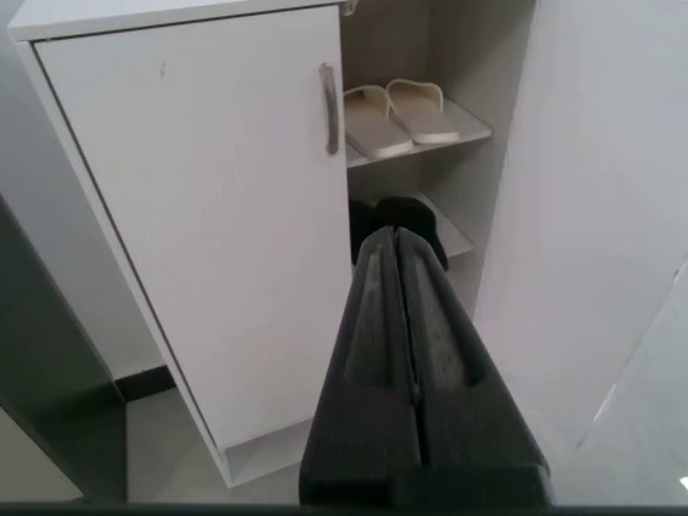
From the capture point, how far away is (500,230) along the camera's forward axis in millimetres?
513

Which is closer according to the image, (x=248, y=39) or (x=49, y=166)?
(x=248, y=39)

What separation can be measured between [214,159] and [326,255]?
141mm

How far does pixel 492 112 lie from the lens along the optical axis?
0.473m

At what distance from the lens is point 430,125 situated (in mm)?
484

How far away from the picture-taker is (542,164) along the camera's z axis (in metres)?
0.451

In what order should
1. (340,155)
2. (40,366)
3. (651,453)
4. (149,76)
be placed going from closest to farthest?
1. (149,76)
2. (340,155)
3. (40,366)
4. (651,453)

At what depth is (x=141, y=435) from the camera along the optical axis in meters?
0.700

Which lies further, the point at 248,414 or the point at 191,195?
the point at 248,414

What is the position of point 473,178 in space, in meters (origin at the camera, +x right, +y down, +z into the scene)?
(0.148, -0.090, 0.534)

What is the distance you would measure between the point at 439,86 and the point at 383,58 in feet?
0.245

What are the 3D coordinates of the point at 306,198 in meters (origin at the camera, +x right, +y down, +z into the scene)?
(-0.032, -0.051, 0.405)

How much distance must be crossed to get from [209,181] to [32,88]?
253 mm

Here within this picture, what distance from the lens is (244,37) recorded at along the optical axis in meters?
0.318

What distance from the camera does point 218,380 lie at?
500 millimetres

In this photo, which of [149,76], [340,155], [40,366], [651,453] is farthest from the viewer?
[651,453]

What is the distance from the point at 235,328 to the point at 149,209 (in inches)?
5.98

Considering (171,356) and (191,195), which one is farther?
(171,356)

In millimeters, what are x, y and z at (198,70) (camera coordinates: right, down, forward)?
(-97, -125, 320)

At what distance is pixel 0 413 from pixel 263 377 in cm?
23.8

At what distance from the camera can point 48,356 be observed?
1.716 feet

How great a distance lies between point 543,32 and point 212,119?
0.928 feet

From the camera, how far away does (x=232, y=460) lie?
25.59 inches
